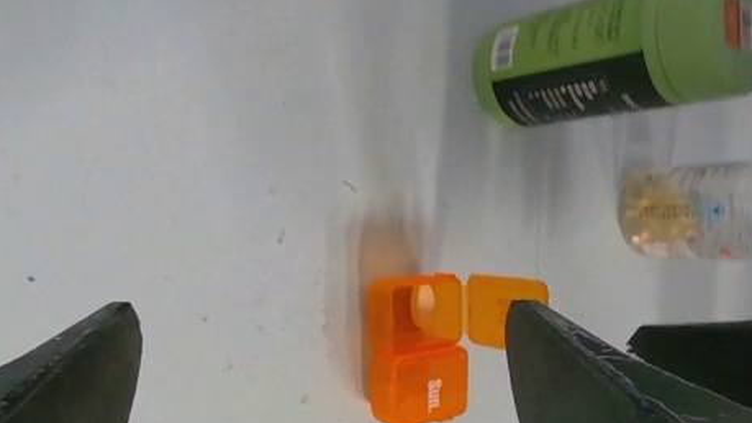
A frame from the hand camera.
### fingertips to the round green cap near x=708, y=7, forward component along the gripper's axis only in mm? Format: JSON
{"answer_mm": 133}

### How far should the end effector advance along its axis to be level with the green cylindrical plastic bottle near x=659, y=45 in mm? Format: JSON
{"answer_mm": 132}

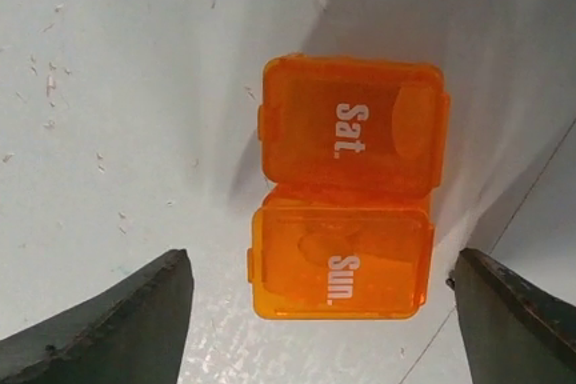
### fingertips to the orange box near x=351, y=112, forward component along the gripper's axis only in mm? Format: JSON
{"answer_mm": 8}

